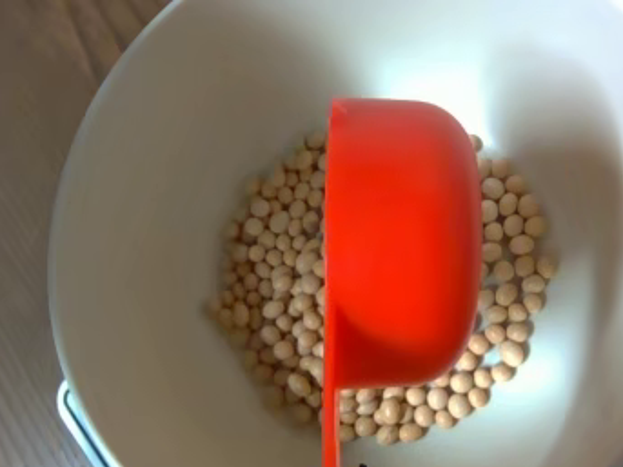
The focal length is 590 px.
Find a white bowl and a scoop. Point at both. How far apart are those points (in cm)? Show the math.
White bowl: pixel (553, 73), depth ≈ 15.6 cm
Scoop: pixel (402, 198), depth ≈ 10.3 cm
Offset in the image plane ≈ 6.5 cm
Depth offset = 15.6 − 10.3 = 5.3 cm
Total distance = √(offset in the image plane² + depth offset²) = √(6.5² + 5.3²) = 8.4 cm
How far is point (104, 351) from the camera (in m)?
0.171
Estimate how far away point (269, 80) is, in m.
0.194
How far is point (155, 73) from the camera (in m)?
0.174
